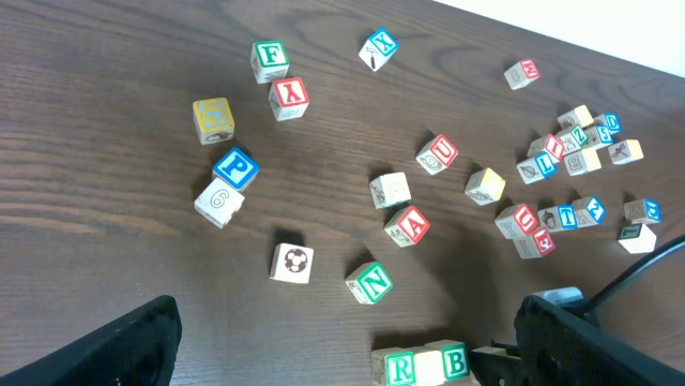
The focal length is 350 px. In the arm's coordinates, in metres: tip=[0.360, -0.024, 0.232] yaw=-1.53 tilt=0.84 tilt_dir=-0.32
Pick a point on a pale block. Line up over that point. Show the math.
Pale block: pixel (293, 256)
Where the gripper would land: (243, 309)
Gap right in the picture ≈ 0.035 m
Gap up in the picture ≈ 0.045 m
Picture right, in the arm's axes = (cos(yaw), sin(yaw)) = (cos(-1.53), sin(-1.53)) = (0.041, -0.999)
Picture up, in the arm's axes = (-sin(yaw), cos(yaw)) = (0.999, 0.041)
Move = gap right × picture right + gap up × picture up = 0.035 × (0.041, -0.999) + 0.045 × (0.999, 0.041) = (0.046, -0.033) m
Goal = tip + move = (0.360, -0.024) + (0.046, -0.033) = (0.406, -0.057) m
Length of the move = √(0.046² + (-0.033)²) = 0.057 m
Lined up before the move (within 0.02 m)? 0.057 ≥ 0.02, so no
